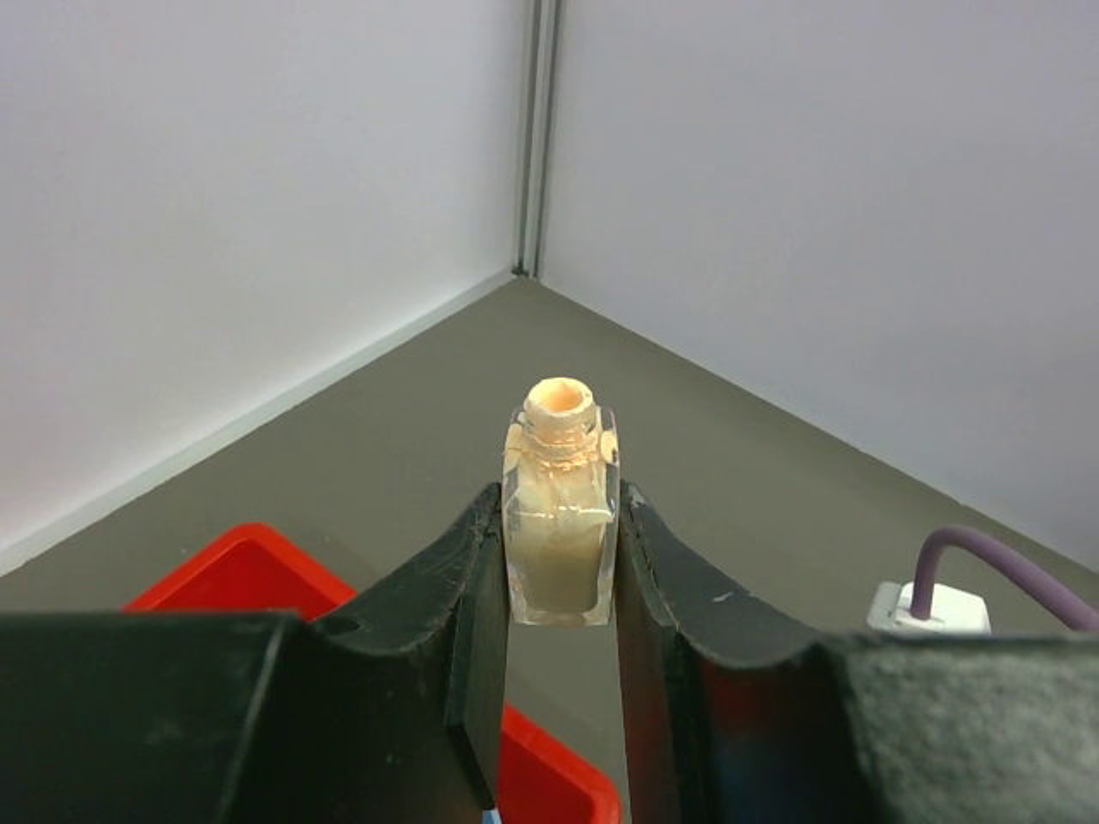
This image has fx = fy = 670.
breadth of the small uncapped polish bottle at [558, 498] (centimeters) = 2.0
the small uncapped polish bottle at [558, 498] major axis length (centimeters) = 4.6
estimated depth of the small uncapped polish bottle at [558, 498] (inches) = 4.4
